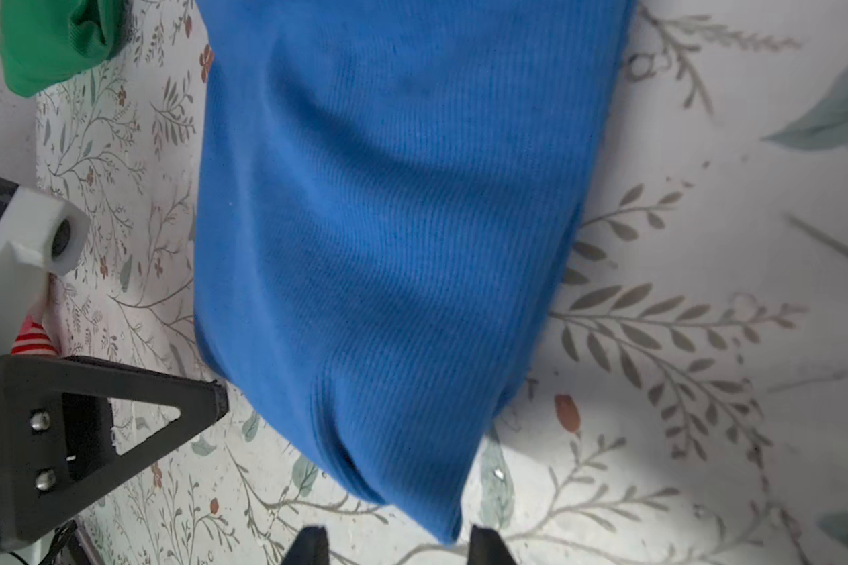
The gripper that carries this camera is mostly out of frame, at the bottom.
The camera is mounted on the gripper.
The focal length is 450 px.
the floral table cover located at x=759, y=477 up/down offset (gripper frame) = 1.4 centimetres up
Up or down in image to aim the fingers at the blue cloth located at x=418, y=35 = up
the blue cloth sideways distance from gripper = 0.7 centimetres to the right
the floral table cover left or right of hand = right
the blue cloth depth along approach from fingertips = 7.0 centimetres
